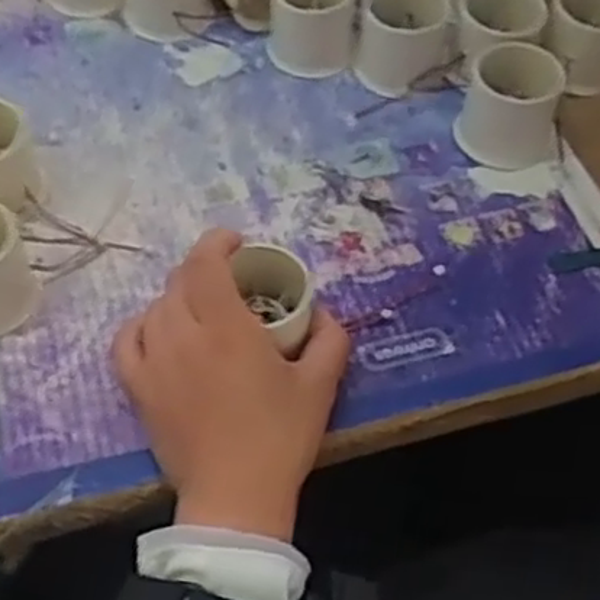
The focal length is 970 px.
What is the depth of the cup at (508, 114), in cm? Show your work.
Endpoints: (508, 41), (508, 170)
Actual size ≈ 7.7 cm
Size in pixels = 170 − 41 = 129 px
Depth = focal length × actual size / size in pixels = 970 × 7.7 / 129 = 57.9 cm
